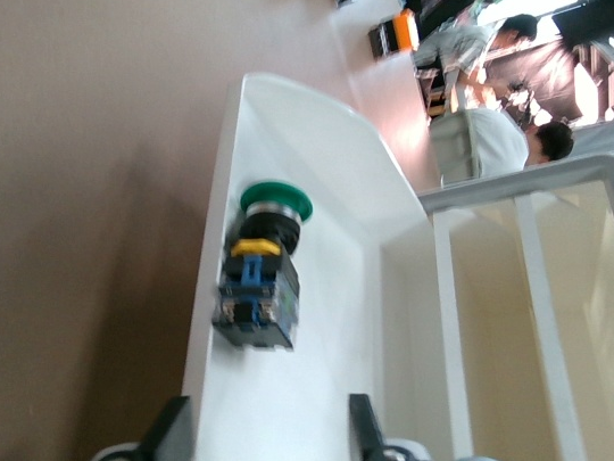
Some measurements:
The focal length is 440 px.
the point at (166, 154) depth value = 0.300 meters.
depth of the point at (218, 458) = 0.189 meters.
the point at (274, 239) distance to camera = 0.206 meters.
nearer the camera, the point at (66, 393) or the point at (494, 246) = The point at (66, 393).
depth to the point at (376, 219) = 0.368 meters.
